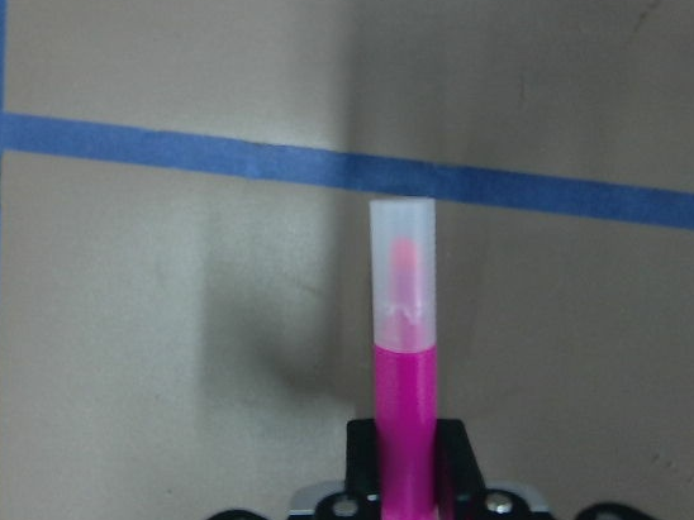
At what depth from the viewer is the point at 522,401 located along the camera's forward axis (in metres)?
0.171

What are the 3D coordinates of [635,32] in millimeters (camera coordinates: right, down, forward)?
(77, -61, 153)

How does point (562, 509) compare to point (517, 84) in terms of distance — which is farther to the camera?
point (562, 509)

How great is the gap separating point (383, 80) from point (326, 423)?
9.8 centimetres

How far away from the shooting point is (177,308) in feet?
0.547

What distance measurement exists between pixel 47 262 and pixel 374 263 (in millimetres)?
92

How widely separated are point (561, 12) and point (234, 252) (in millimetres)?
109

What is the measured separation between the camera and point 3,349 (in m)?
0.169

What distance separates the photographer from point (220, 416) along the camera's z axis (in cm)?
17.2

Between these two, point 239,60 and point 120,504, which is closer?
point 239,60

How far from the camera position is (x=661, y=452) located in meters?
0.173

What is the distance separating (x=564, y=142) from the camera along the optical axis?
0.520 feet

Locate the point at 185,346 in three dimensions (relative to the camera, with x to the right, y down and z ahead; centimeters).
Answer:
(-4.6, 2.4, 16.9)

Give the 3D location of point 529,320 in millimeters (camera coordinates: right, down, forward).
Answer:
(52, 17, 167)

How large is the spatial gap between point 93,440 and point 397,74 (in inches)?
5.34

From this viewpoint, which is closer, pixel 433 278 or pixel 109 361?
pixel 433 278

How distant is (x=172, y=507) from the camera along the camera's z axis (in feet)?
0.580

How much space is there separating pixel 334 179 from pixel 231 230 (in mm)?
32

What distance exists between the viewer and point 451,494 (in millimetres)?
120

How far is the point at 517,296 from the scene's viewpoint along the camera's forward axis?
166 mm

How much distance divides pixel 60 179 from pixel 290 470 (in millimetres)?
105
